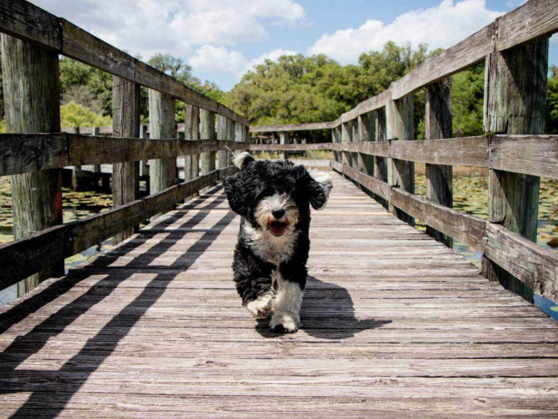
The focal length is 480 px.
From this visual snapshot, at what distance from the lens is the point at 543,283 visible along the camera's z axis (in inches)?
105

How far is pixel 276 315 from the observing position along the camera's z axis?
2.82 meters

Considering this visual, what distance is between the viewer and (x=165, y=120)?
620 cm

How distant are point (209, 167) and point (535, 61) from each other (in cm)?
704

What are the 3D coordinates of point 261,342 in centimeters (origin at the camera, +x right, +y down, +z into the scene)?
(-10, 72, 262)

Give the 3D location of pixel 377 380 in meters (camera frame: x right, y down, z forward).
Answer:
(0.44, 0.76, 2.15)

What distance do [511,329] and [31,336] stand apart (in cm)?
263

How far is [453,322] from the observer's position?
287 cm

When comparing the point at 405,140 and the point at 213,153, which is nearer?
the point at 405,140

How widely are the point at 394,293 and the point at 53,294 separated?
2.35 m

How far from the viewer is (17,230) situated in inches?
127

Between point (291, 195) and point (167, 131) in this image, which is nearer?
point (291, 195)

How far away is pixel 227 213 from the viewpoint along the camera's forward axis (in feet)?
23.6

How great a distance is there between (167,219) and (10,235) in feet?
10.2

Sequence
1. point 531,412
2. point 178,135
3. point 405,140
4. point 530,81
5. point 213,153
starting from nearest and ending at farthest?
1. point 531,412
2. point 530,81
3. point 405,140
4. point 213,153
5. point 178,135

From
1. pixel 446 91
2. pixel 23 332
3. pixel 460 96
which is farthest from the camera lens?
pixel 460 96

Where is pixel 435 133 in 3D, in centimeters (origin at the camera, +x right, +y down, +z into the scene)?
(168, -82, 515)

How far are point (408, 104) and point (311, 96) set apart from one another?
37339mm

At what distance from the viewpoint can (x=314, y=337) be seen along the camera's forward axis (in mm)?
2686

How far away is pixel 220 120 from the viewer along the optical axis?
10704 millimetres

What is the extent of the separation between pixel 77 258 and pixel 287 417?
5463mm

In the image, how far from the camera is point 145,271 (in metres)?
3.99

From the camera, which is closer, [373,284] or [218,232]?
[373,284]
